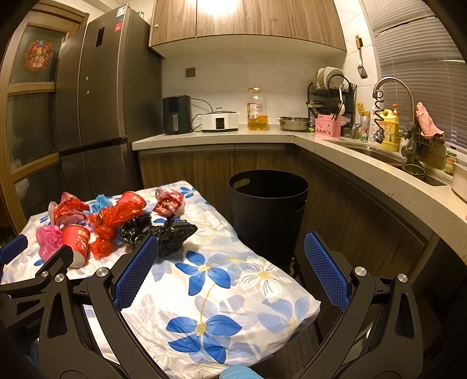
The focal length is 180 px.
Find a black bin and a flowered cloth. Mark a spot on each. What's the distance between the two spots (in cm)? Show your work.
Black bin: at (266, 200), depth ≈ 38.4 cm
Flowered cloth: at (211, 308), depth ≈ 21.7 cm
Offset in the image plane ≈ 18.4 cm
Depth offset = 38.4 − 21.7 = 16.7 cm
Distance = √(offset in the image plane² + depth offset²) = √(18.4² + 16.7²) = 24.8 cm
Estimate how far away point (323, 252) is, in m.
0.084
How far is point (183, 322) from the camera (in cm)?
19.4
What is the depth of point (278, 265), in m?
0.481
